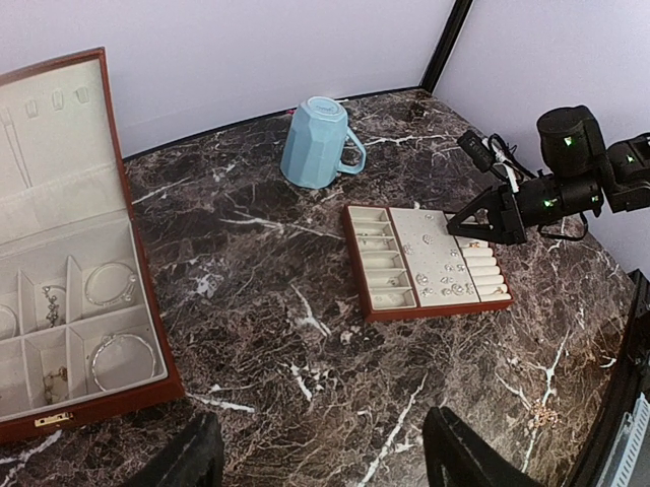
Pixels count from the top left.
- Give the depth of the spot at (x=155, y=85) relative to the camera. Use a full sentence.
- The spot at (x=155, y=85) is at a depth of 42 cm.
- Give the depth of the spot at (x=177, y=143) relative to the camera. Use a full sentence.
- The spot at (x=177, y=143) is at a depth of 49 cm.
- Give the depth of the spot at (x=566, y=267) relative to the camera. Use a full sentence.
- The spot at (x=566, y=267) is at a depth of 51 cm.
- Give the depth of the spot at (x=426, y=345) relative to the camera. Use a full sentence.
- The spot at (x=426, y=345) is at a depth of 37 cm.
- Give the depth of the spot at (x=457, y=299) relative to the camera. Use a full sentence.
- The spot at (x=457, y=299) is at a depth of 39 cm.
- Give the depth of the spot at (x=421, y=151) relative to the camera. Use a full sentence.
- The spot at (x=421, y=151) is at a depth of 61 cm.
